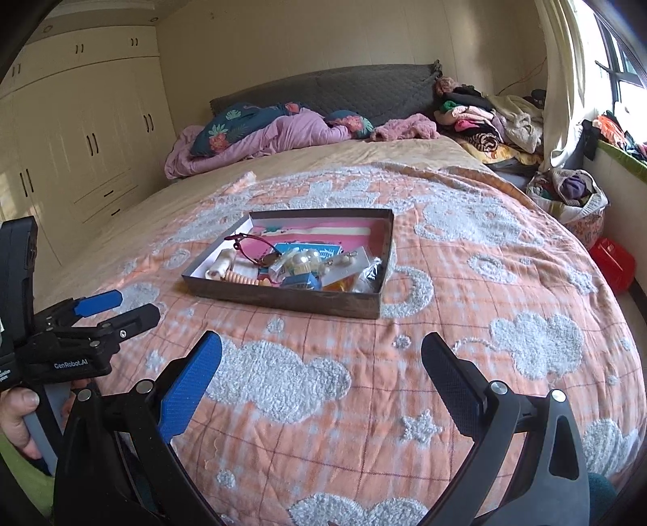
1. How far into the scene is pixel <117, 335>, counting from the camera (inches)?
5
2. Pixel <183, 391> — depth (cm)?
7
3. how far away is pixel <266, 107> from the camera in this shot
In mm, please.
1507
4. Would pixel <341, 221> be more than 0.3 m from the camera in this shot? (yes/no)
Yes.
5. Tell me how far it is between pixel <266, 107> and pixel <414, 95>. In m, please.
1.16
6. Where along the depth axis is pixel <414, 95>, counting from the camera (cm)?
155
